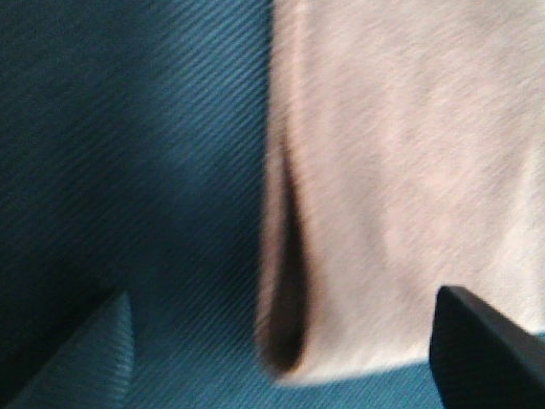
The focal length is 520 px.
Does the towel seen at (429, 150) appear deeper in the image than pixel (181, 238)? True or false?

true

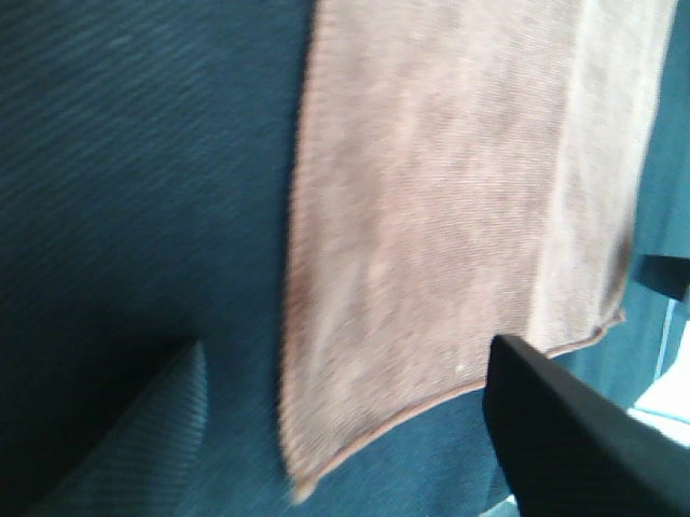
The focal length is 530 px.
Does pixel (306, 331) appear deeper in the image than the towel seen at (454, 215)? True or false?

false

